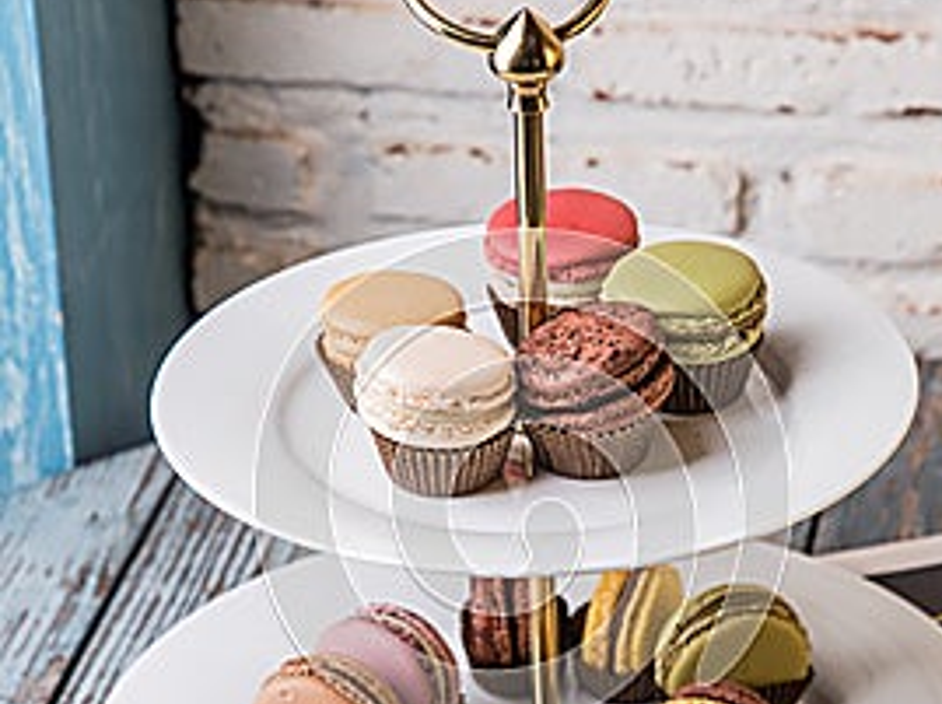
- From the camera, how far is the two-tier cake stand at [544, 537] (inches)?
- 43.3 inches, roughly.
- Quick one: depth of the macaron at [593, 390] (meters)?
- The depth is 1.116 meters.
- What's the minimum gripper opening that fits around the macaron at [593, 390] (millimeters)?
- Around 42 millimeters, I'd say.
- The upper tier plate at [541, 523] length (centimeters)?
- Somewhere around 21.3 centimeters.
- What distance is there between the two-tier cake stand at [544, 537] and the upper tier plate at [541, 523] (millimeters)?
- roughly 8 millimeters
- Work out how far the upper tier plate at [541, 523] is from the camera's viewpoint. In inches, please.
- That's 43.6 inches.
